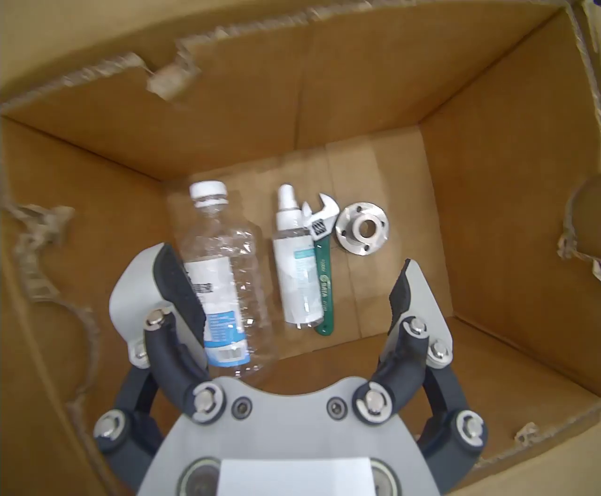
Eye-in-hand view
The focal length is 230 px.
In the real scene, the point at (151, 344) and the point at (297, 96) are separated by 6 in, point to point.
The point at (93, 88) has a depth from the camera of 4 in.
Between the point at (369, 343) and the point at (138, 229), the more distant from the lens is the point at (369, 343).
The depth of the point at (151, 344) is 3 in.
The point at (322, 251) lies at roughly 9 in from the camera.
